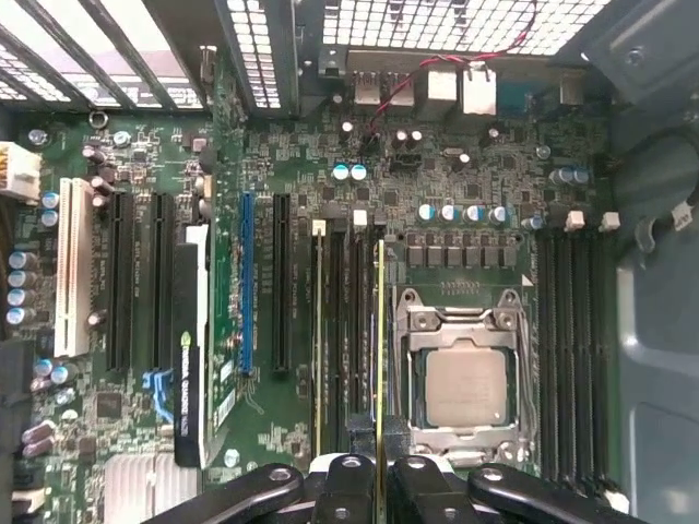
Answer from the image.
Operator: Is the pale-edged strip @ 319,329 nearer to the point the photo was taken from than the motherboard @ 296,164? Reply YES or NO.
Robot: YES
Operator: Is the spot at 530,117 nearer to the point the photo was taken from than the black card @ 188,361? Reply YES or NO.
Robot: NO
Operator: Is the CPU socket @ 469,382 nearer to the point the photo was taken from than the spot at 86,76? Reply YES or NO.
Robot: NO
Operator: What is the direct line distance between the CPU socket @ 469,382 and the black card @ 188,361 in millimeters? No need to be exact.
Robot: 143 millimeters
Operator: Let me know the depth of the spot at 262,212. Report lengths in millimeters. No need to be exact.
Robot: 229 millimeters
